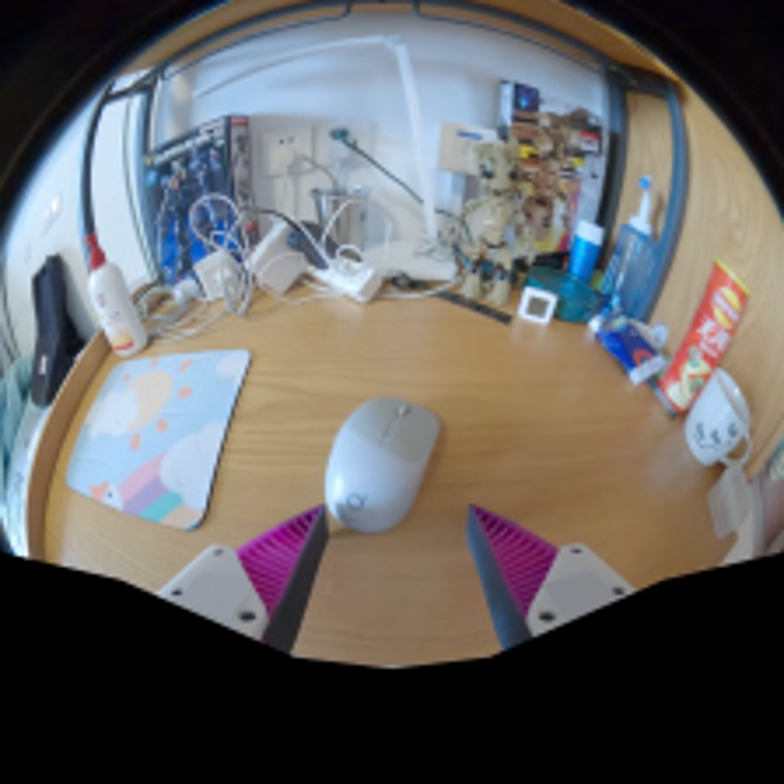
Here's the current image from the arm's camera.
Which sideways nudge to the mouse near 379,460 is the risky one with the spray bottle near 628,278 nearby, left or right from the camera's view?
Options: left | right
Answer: right
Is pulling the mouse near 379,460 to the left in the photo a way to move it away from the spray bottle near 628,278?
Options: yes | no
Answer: yes
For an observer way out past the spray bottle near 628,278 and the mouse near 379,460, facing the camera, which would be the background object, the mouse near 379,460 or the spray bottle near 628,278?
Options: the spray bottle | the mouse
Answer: the mouse
